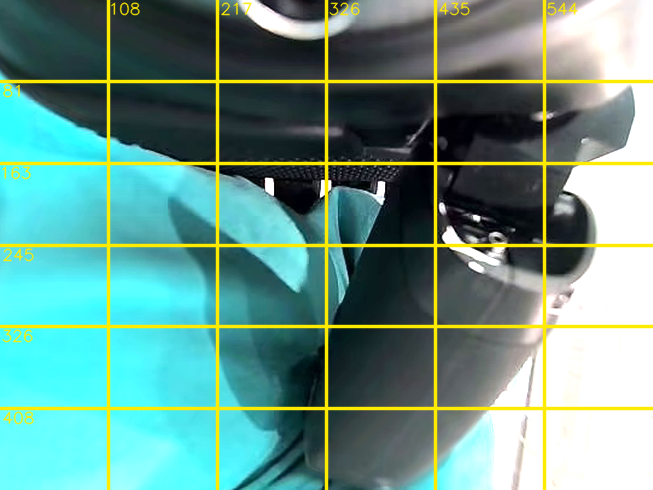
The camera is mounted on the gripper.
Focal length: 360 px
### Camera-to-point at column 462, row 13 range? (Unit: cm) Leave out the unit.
5

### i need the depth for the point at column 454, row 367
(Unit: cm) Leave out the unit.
9

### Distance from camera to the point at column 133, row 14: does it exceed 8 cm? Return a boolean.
false

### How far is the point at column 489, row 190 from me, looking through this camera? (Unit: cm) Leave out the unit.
7

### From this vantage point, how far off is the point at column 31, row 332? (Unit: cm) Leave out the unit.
9

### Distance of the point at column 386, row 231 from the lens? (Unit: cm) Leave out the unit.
8

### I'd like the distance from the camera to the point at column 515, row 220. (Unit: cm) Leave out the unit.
7

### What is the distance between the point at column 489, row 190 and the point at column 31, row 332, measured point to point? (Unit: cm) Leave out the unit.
11

